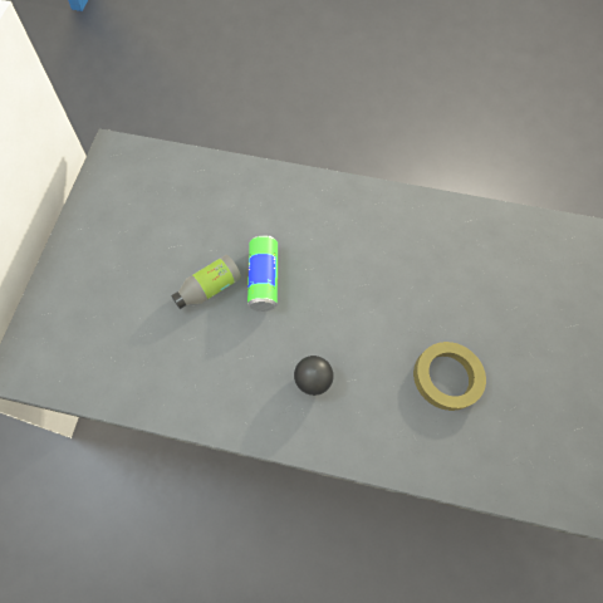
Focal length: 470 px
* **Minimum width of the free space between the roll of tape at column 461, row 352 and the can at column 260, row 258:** 262mm
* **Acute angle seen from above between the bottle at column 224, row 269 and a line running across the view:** 37 deg
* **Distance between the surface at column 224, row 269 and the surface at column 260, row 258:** 69mm
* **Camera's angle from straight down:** 24 deg
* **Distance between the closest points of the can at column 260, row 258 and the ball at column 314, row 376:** 109mm
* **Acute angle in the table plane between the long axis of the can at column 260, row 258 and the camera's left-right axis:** 89 deg
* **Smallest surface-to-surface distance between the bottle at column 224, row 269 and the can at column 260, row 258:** 13mm
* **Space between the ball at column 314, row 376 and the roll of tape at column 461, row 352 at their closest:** 145mm
